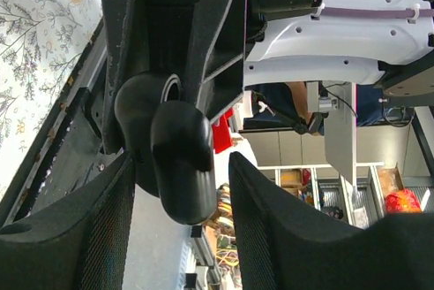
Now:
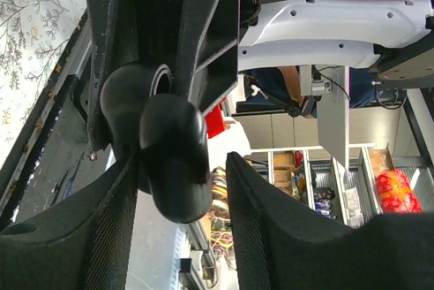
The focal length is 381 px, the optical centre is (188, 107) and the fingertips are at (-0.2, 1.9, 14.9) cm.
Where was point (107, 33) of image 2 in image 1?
[121, 45]
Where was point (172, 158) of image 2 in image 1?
[180, 161]
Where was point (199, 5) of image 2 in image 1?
[208, 21]
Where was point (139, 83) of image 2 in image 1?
[151, 91]
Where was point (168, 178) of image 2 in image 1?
[176, 180]
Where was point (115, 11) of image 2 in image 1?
[129, 25]
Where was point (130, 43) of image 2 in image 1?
[142, 55]
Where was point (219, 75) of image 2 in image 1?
[225, 87]
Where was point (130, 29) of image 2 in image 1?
[142, 42]
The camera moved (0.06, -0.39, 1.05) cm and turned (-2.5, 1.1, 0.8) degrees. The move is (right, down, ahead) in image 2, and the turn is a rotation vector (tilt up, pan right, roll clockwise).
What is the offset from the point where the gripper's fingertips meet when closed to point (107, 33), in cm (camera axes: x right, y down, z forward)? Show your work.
In image 1: (121, 45)
Lens distortion: small
With the camera's turn undone = (121, 45) rotated by (2.5, -1.1, -0.8) degrees = (112, 29)
Disparity in x = 112 − 107 = 5 px, too small to triangulate
Estimated depth ≈ 16.6 cm
Right of the camera = (x − centre x) × depth ÷ focal length = (107 − 188) × 16.6 ÷ 381 = -3.5 cm
Down from the camera = (y − centre y) × depth ÷ focal length = (33 − 107) × 16.6 ÷ 381 = -3.2 cm
Offset = (right, down, depth) − fingertips = (-3.5, -3.2, 16.6) − (-0.2, 1.9, 14.9) = (-3.3, -5.1, 1.7) cm
Between the fingers? no
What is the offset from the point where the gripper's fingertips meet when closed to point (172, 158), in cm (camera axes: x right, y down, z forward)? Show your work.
In image 1: (180, 161)
Lens distortion: small
With the camera's turn undone = (180, 161) rotated by (2.5, -1.1, -0.8) degrees = (173, 144)
Disparity in y = 144 − 158 = -14 px
Pixels from centre = 144 − 107 = 37 px
Depth = (focal length × move down − pixels from centre × move ahead) ÷ disparity = (381 × (-0.39) − 37 × 1.05) ÷ (-14) = (-148.59 − 38.85) ÷ (-14) = -187.44 ÷ (-14) = 13.4 cm
Right of the camera = (x − centre x) × depth ÷ focal length = (172 − 188) × 13.4 ÷ 381 = -0.6 cm
Down from the camera = (y − centre y) × depth ÷ focal length = (158 − 107) × 13.4 ÷ 381 = 1.8 cm
Offset = (right, down, depth) − fingertips = (-0.6, 1.8, 13.4) − (-0.2, 1.9, 14.9) = (-0.4, -0.1, -1.5) cm
Between the fingers? maybe
